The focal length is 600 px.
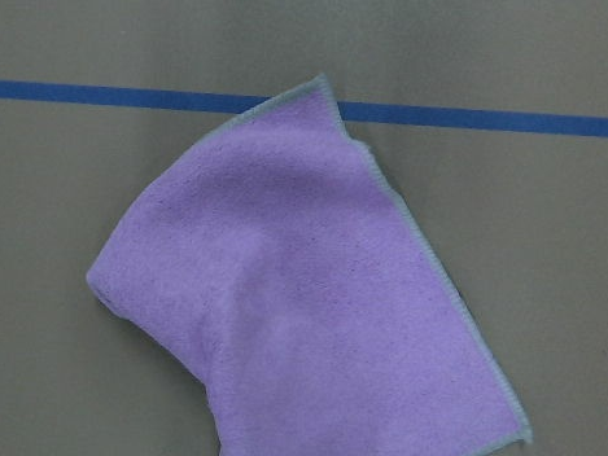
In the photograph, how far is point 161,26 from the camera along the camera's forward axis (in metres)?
0.330

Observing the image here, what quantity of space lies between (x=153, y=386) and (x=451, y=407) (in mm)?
167

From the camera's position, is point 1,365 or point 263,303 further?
point 1,365

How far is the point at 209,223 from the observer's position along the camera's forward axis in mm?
321

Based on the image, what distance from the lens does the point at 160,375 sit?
336mm

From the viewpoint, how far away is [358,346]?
329 mm

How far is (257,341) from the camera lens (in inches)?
11.95

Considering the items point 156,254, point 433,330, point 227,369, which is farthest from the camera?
point 433,330

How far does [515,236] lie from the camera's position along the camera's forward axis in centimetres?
32.8

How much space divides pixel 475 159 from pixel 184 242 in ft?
0.527

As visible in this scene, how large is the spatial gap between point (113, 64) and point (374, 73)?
14.4cm

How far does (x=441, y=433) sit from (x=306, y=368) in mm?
83

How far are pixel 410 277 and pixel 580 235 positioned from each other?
9.1 cm

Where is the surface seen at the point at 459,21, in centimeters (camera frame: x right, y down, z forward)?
(8.2, -10.9, 32.5)

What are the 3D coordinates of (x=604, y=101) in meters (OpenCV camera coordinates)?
(0.156, -0.066, 0.324)

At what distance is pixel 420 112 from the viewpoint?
12.90 inches

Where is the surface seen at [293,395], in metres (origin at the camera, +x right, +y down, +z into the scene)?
(-0.005, 0.088, 0.312)

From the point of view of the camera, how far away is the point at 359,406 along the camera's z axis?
328 mm

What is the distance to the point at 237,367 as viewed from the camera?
0.932 feet

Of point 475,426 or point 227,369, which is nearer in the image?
point 227,369

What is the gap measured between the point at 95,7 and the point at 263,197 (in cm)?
14.2

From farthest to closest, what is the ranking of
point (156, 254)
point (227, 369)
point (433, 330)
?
point (433, 330) → point (156, 254) → point (227, 369)

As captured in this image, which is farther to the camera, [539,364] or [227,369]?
[539,364]
